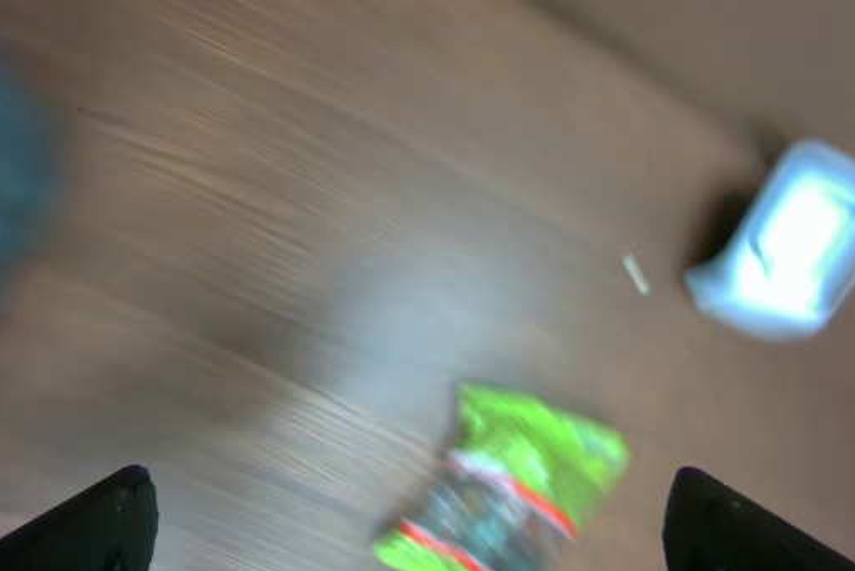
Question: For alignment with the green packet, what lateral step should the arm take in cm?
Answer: 10.1 cm right.

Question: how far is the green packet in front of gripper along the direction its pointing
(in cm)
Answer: 25.6 cm.

